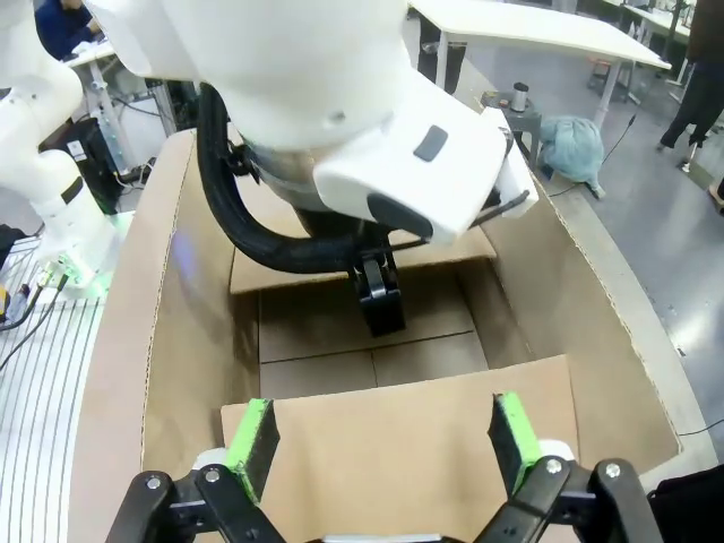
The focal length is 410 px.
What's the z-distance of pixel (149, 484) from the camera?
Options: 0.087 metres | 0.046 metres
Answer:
0.087 metres
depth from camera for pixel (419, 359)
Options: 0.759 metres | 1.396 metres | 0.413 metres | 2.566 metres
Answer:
0.413 metres
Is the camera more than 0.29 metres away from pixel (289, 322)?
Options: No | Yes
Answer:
Yes
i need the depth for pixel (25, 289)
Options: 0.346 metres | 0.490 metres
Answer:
0.490 metres
